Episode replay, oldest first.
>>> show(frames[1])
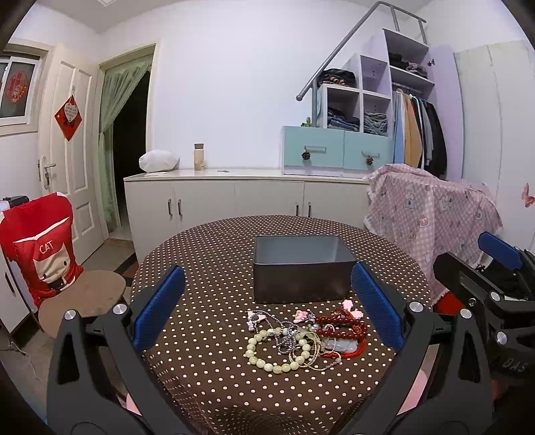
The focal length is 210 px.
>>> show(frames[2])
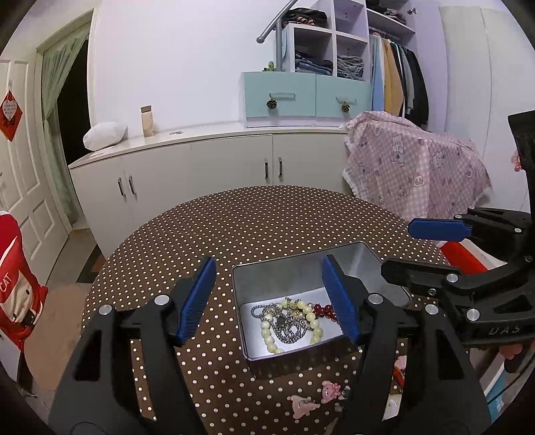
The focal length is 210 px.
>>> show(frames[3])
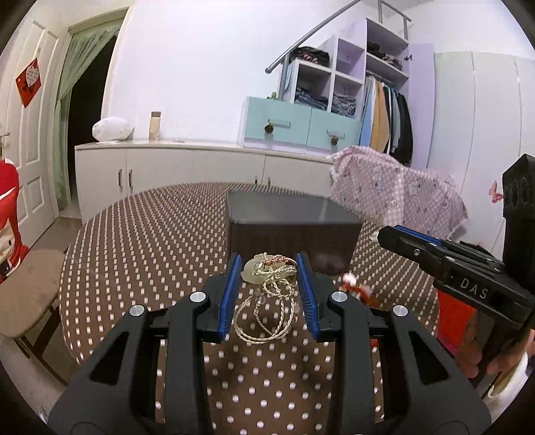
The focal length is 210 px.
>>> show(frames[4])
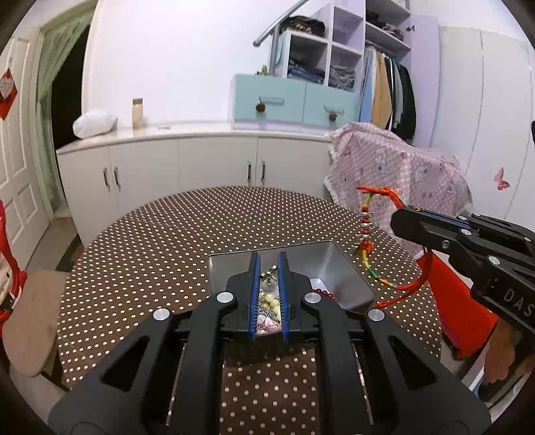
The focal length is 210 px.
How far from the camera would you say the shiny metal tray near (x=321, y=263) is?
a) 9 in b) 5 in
a) 9 in

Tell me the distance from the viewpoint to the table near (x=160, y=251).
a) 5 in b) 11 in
b) 11 in

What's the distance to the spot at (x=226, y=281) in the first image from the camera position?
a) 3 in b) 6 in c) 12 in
c) 12 in

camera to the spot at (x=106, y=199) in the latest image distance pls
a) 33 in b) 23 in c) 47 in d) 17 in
a) 33 in

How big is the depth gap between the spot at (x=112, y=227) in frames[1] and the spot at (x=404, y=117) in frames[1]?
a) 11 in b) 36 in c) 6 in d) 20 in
b) 36 in

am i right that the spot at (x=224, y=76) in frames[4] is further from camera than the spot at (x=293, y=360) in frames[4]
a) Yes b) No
a) Yes

